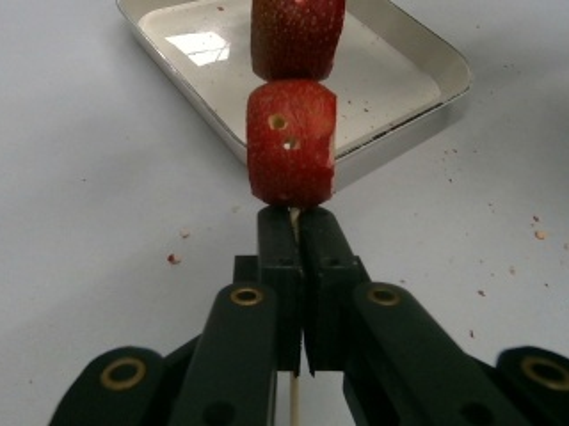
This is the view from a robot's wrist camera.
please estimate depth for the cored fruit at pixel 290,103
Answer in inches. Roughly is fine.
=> 3 in
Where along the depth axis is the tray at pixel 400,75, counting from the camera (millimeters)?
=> 218 mm
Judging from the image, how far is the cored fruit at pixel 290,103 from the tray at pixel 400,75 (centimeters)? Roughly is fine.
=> 16 cm
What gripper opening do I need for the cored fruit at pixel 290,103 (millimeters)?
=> 19 mm
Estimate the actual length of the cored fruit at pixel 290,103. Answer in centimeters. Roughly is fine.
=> 3 cm
